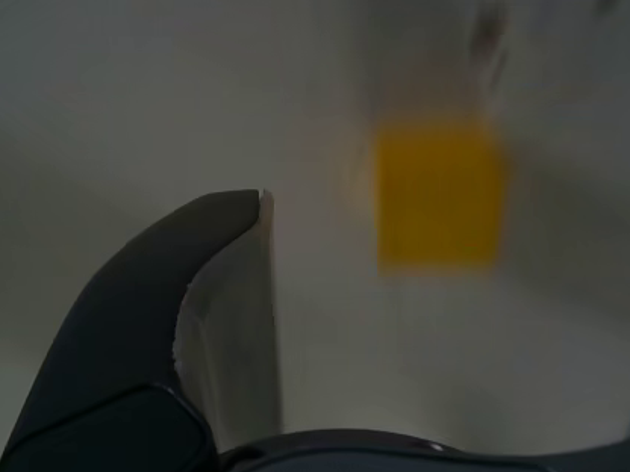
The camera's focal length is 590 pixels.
Query: How wide is the yellow cube at <436, 192>, so I know how far to open the claw? Answer in millimeters.
Result: approx. 43 millimetres
